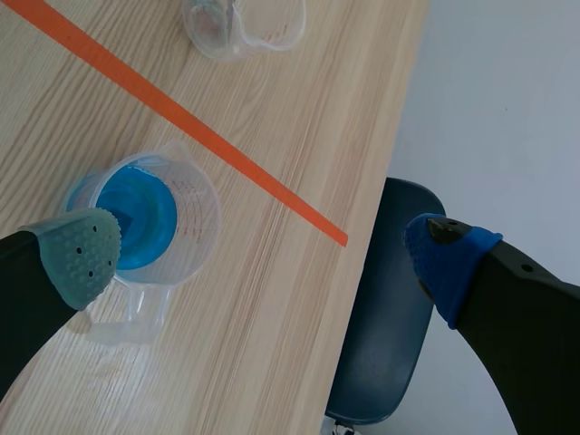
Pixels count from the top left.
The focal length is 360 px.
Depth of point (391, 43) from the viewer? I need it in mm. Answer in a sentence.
Looking through the camera, point (391, 43) is about 631 mm away.

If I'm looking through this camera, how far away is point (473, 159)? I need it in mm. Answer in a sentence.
Looking through the camera, point (473, 159) is about 1048 mm away.

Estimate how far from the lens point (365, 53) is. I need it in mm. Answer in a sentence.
In camera coordinates, point (365, 53) has a depth of 570 mm.

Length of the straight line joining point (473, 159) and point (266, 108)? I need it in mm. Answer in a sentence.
From point (473, 159) to point (266, 108) it is 845 mm.

